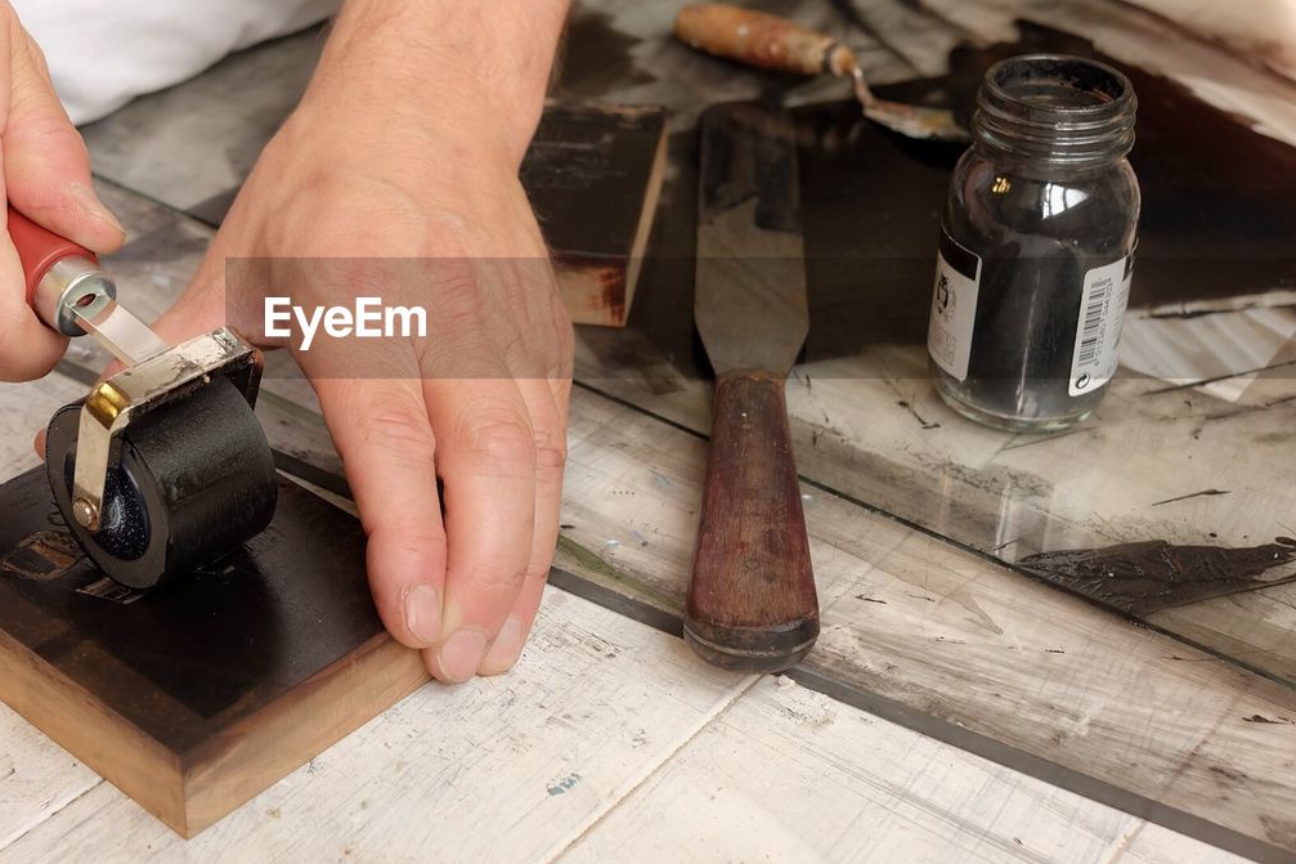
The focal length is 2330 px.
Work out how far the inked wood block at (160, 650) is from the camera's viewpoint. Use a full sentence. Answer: The inked wood block at (160, 650) appears at a camera distance of 24.9 in.
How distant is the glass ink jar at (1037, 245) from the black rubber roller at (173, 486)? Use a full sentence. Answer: As the crow flies, the black rubber roller at (173, 486) to the glass ink jar at (1037, 245) is 10.8 in.
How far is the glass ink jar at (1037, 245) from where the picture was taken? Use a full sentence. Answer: From the lens, the glass ink jar at (1037, 245) is about 27.9 in away.
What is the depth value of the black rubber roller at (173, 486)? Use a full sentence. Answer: Measured from the camera, the black rubber roller at (173, 486) is 24.8 in away.
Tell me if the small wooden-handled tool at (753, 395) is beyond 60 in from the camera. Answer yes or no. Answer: no
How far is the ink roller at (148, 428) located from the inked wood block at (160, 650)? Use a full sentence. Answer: The ink roller at (148, 428) and the inked wood block at (160, 650) sit about 2.4 in from each other.
